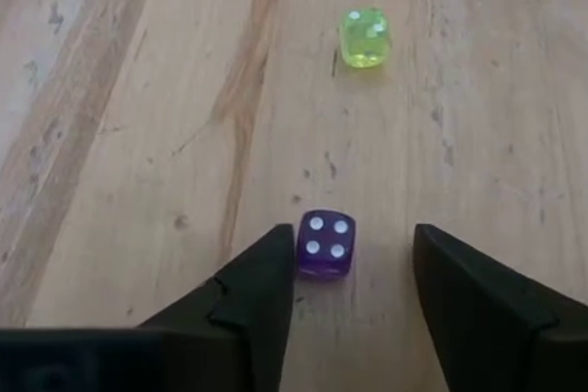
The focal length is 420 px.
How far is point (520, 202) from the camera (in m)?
0.116
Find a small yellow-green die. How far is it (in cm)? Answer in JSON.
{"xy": [364, 35], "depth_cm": 12.8}
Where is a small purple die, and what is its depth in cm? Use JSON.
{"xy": [325, 246], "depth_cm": 10.3}
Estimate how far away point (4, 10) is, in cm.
14.4
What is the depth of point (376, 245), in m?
0.111
